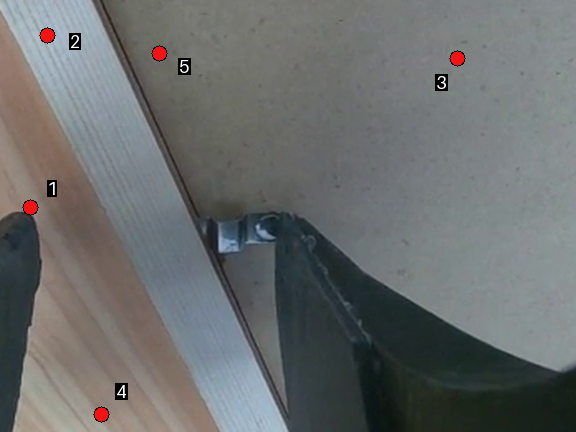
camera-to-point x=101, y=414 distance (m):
0.187
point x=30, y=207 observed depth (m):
0.151
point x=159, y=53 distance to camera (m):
0.134
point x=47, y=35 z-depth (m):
0.122
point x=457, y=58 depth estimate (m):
0.146
